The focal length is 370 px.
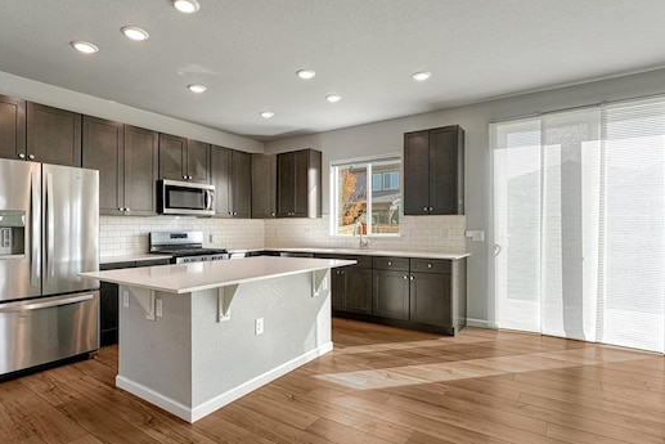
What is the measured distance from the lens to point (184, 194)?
4773 mm

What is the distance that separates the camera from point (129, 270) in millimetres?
2607

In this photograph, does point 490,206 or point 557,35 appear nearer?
point 557,35

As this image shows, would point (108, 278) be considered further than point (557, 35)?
No

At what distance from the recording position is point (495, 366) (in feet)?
10.3

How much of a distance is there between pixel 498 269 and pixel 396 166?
190 cm

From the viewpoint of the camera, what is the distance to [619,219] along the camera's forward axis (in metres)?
3.58

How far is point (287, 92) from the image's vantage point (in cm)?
399

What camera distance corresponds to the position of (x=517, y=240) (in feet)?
13.5

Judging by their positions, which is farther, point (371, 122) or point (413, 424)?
point (371, 122)

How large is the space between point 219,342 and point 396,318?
249 cm

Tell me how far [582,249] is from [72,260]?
16.0ft

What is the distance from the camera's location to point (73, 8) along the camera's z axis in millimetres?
2425

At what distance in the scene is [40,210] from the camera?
118 inches

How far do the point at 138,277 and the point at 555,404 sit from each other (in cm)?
283

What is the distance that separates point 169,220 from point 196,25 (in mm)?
2956

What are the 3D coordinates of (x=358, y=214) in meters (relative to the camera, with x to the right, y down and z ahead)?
(0.39, -0.11, 5.48)

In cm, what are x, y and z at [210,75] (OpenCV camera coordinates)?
(-118, -141, 355)

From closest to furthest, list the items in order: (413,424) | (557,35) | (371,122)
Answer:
(413,424) → (557,35) → (371,122)

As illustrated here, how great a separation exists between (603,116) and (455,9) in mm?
2265

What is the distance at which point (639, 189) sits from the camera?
3.49 metres

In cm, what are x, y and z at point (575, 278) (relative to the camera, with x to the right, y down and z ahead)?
(252, 59, 377)

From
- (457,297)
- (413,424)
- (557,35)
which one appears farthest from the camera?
(457,297)
